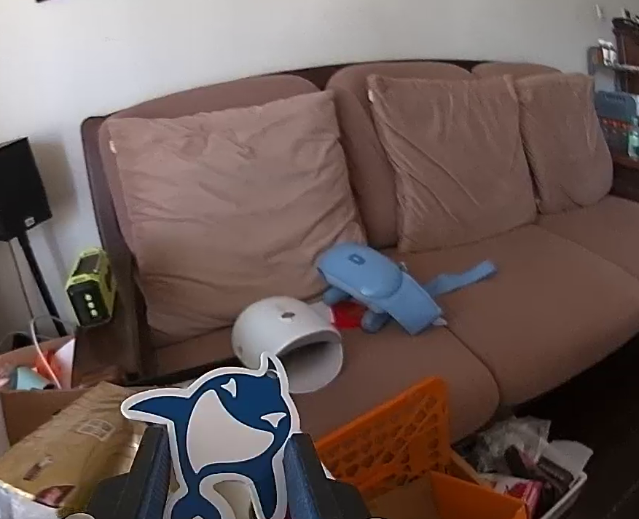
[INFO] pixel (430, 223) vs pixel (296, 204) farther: pixel (430, 223)
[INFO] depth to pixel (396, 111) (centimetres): 116
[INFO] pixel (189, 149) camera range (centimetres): 94
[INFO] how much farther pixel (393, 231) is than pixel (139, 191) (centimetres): 28
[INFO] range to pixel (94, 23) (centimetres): 98
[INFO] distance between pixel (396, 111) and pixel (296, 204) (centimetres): 42
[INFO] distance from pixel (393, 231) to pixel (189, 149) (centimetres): 56
